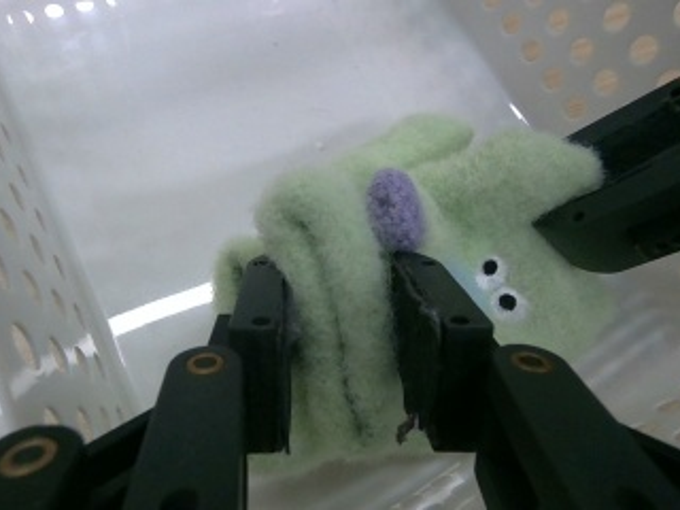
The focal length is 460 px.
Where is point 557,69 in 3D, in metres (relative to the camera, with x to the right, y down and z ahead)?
(0.087, -0.075, 0.191)

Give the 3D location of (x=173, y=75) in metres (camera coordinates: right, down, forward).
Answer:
(-0.064, -0.069, 0.172)

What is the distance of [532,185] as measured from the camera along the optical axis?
107 millimetres

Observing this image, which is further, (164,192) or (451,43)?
(451,43)

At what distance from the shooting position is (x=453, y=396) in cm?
7.1

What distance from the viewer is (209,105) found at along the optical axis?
172 millimetres

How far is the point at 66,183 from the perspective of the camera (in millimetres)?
148

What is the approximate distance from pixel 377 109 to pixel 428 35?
5.2 centimetres

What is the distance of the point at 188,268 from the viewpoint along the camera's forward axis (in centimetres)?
15.0

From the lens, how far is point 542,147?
0.11 meters

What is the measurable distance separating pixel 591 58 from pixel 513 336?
0.12 m

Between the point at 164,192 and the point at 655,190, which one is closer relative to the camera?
the point at 655,190

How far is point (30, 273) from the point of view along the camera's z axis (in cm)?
9.8

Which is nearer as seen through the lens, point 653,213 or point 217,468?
point 217,468

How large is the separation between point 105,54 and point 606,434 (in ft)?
0.63

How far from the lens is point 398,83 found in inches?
7.86

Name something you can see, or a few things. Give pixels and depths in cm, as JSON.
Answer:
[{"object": "toy", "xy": [355, 309], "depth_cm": 8.8}]

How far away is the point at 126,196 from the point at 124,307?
3.9cm
